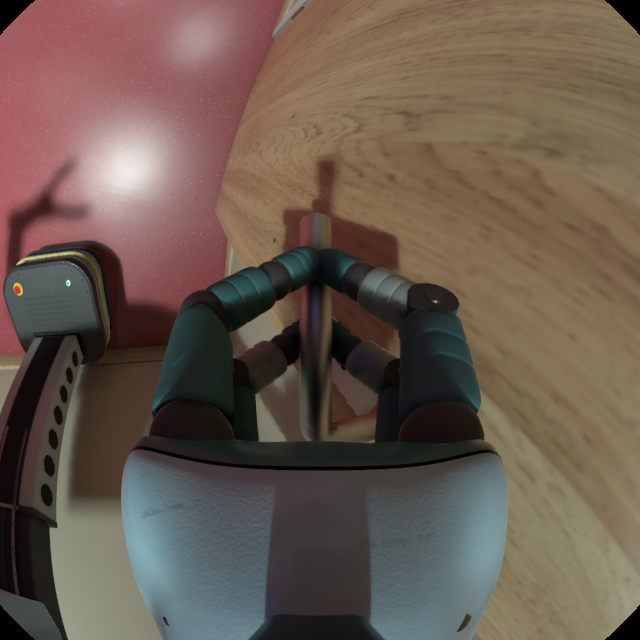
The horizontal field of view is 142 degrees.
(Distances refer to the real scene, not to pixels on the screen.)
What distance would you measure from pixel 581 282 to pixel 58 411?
3.180ft

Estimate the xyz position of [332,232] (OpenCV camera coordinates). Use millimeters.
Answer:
(11, -75, 212)

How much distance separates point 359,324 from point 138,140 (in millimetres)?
1036

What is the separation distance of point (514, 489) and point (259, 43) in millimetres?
1277

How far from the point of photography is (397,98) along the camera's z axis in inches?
5.55

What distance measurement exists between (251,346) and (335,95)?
68.0 cm

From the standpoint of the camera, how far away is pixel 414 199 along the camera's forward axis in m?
0.139

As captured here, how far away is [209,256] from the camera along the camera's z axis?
1005mm

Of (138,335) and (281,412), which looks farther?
(138,335)

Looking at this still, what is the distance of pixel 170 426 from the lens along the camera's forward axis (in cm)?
4.1

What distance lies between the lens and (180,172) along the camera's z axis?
760mm

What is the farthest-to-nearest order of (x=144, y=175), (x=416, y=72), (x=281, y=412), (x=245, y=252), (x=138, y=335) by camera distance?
(x=138, y=335) > (x=144, y=175) > (x=281, y=412) > (x=245, y=252) > (x=416, y=72)

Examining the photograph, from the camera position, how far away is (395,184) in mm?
151

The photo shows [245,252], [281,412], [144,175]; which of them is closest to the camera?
[245,252]

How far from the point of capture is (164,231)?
2.802 feet

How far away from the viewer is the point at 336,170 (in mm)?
209

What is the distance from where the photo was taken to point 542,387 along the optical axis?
0.253ft

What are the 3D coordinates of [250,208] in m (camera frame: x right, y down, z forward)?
(-0.130, -0.209, 0.441)

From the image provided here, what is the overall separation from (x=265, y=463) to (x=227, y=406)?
0.022m

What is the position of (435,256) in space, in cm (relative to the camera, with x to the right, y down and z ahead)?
(6.3, -3.5, 12.8)

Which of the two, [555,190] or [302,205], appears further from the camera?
[302,205]

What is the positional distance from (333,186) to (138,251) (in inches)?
38.79

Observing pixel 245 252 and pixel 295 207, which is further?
pixel 245 252
